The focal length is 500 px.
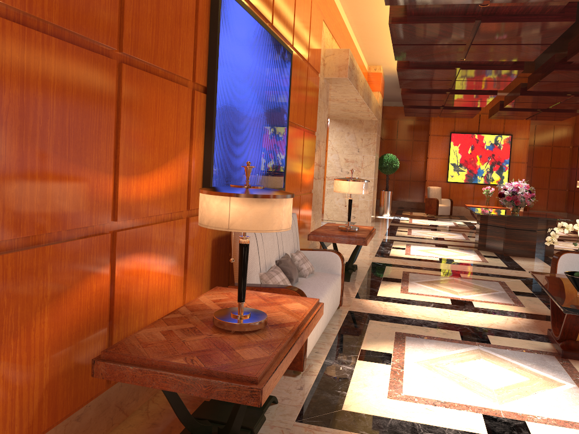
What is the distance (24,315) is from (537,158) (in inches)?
781

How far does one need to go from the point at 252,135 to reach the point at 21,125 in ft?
7.98

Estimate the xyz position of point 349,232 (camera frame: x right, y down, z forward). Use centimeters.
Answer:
(76, 45, 633)

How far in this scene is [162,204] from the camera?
282 cm

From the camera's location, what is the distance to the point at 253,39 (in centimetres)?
397

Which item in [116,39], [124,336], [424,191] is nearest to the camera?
[116,39]

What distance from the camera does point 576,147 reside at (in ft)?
58.9

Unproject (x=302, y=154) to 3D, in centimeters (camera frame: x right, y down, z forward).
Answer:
(16, -52, 618)

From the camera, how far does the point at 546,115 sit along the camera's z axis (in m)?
14.6

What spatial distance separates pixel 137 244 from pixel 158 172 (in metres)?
0.42

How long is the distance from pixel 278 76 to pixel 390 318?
254 centimetres

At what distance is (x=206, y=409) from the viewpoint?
2604 mm

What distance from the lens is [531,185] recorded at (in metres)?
18.8

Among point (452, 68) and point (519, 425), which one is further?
point (452, 68)

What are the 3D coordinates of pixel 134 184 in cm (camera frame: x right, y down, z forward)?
(-78, -6, 253)

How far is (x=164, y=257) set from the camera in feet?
9.46

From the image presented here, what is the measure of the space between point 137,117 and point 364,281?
4.42 meters

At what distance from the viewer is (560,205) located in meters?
18.6

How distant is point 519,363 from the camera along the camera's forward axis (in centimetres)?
382

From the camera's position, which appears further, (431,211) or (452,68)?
(431,211)

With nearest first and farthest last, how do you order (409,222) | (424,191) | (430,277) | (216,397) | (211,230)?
1. (216,397)
2. (211,230)
3. (430,277)
4. (409,222)
5. (424,191)

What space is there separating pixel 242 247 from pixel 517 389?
2.24m

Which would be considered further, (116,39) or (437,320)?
(437,320)
